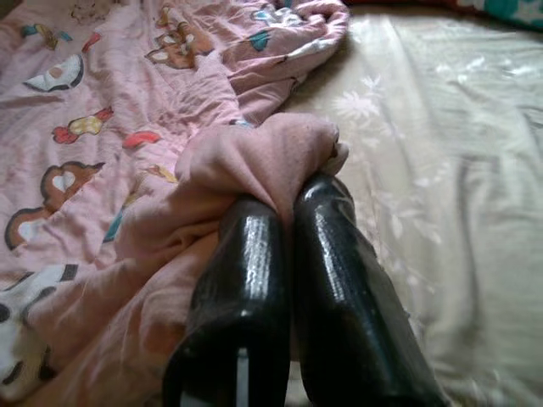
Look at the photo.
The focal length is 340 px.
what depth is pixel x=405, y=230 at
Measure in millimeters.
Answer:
450 millimeters.
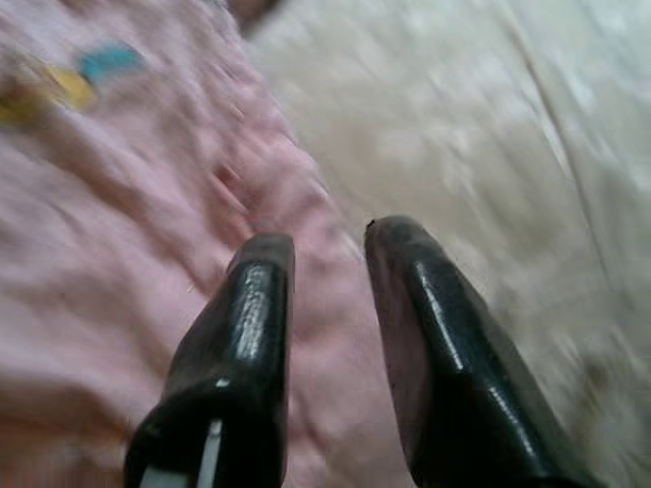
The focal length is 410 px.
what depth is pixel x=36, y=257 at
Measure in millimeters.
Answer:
195 millimeters.
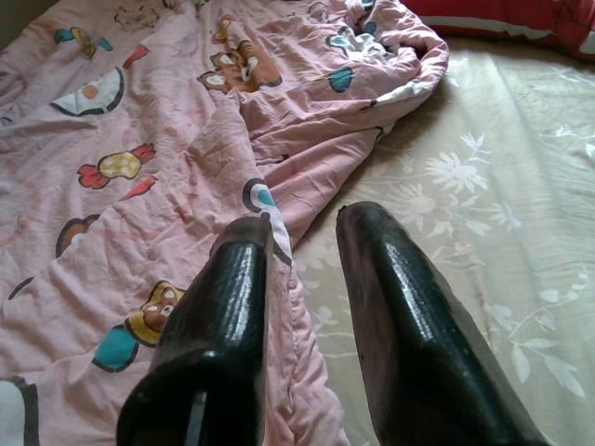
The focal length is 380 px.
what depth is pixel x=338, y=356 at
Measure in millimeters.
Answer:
376 millimeters.
